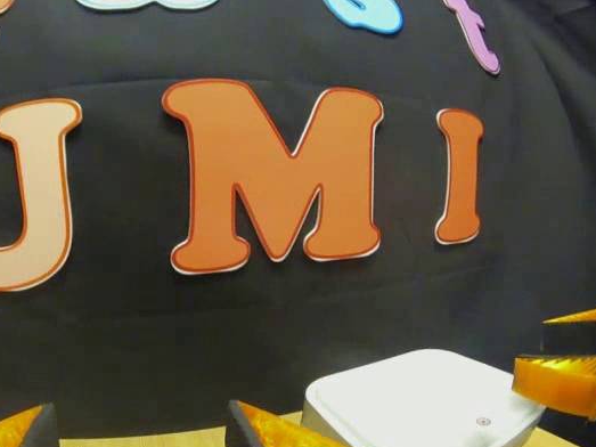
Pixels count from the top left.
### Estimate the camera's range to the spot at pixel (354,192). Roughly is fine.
I'd say 59 cm.

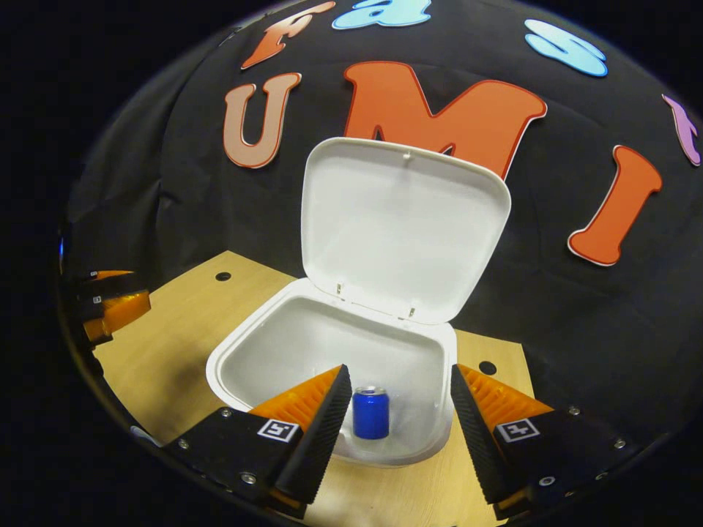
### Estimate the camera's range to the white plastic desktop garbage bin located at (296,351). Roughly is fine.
I'd say 29 cm.

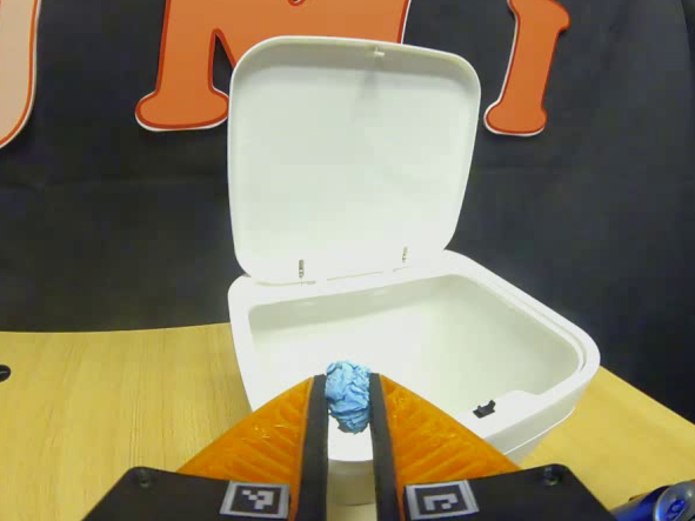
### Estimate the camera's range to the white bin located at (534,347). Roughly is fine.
I'd say 25 cm.

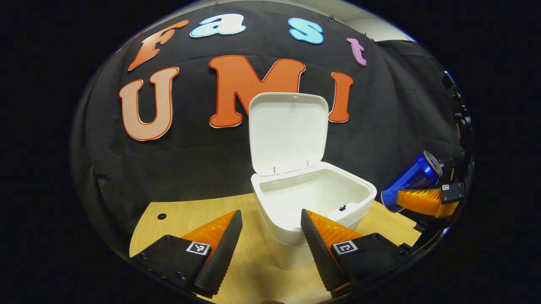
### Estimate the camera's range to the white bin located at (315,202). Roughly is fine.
I'd say 38 cm.

